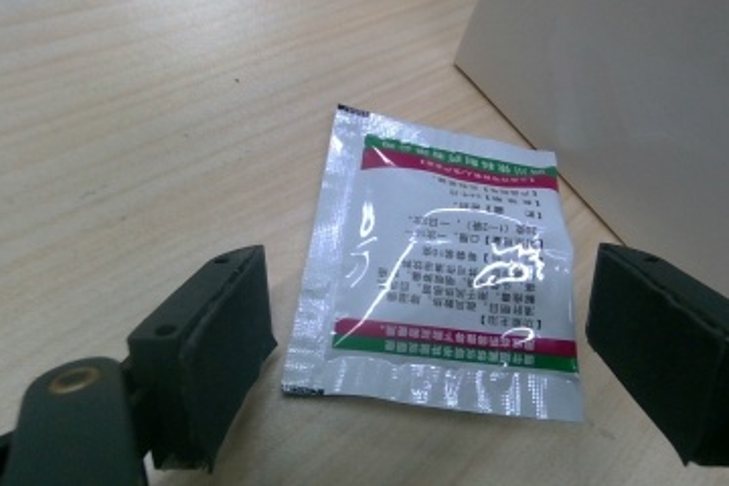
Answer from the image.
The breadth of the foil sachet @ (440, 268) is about 6.9 cm.
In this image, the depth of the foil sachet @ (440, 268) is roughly 11.1 cm.
